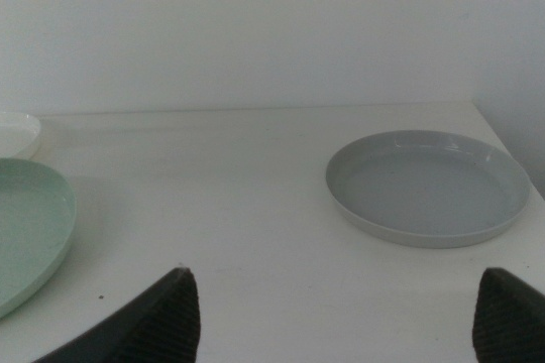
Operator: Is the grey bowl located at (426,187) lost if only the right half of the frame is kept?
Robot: No.
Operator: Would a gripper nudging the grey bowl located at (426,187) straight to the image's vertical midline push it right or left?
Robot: Left.
